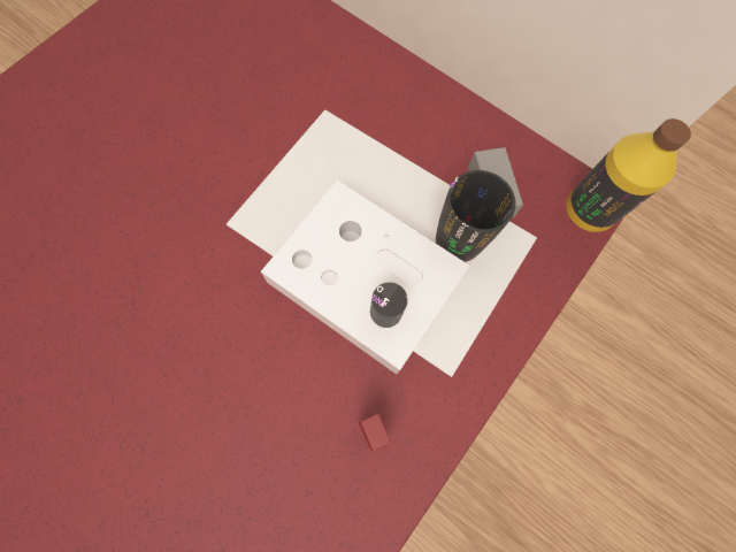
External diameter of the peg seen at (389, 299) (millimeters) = 37
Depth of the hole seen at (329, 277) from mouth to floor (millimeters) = 8
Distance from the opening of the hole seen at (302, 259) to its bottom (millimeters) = 16
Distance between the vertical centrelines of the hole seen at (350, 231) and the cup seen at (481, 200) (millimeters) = 142
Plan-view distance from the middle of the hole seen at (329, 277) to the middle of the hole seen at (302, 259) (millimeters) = 40
